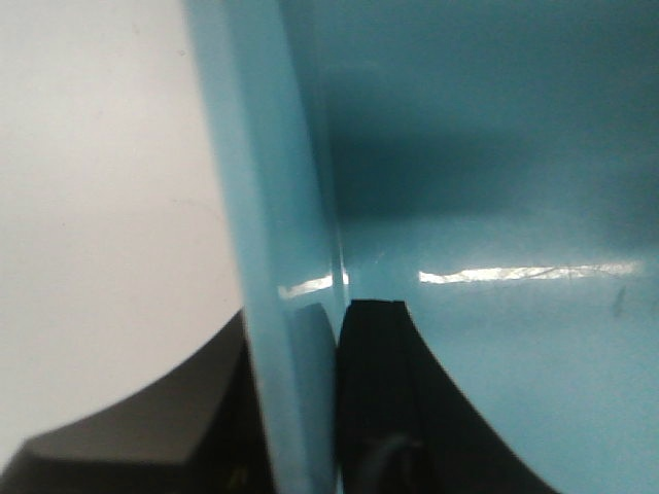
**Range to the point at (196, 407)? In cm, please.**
6.6 cm

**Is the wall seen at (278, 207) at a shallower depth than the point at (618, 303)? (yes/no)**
yes

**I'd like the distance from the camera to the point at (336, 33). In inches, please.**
5.9 in

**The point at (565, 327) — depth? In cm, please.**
16.5 cm

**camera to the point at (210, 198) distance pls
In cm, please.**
18.6 cm

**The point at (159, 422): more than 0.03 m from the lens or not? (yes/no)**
yes

